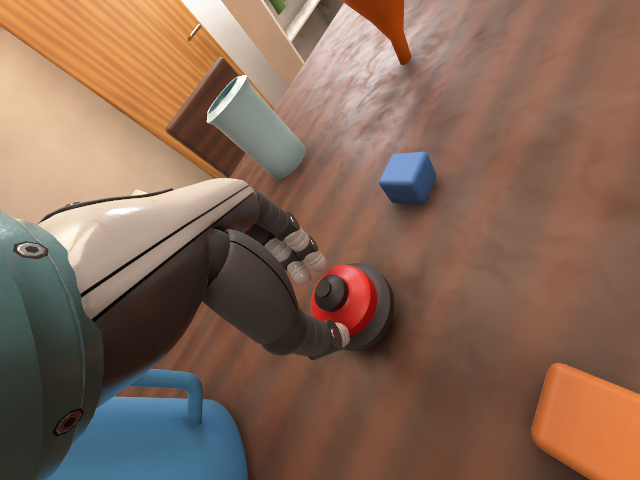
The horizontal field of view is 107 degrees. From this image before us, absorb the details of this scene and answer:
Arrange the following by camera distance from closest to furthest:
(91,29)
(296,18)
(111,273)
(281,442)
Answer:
(111,273) < (281,442) < (91,29) < (296,18)

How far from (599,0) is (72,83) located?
212.4cm

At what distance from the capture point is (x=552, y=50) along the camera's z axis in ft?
0.668

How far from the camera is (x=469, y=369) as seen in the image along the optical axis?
0.453ft

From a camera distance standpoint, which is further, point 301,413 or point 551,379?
point 301,413

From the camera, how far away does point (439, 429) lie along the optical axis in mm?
134

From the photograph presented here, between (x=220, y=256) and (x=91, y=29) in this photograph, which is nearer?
(x=220, y=256)

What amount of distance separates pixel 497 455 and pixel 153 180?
82.00 inches

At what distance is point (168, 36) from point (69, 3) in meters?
0.419

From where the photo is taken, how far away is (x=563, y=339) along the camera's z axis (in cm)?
12.1

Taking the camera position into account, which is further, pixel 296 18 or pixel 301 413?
pixel 296 18

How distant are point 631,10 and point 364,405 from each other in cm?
35.4

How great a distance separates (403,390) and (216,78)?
3.608ft

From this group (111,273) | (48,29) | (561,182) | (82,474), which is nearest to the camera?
(111,273)

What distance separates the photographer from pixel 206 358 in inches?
11.50

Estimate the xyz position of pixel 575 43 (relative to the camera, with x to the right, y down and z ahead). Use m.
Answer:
(0.210, -0.161, 0.194)

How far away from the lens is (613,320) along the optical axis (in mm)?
115

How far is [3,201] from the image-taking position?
4.154 ft

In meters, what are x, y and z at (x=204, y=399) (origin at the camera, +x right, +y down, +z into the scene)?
(-0.119, 0.165, 0.244)

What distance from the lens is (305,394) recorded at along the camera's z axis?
0.192 meters

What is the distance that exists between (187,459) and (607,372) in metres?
0.249

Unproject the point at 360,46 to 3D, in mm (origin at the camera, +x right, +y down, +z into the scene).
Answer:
(79, -377, 461)

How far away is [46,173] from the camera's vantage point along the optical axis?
1347 millimetres
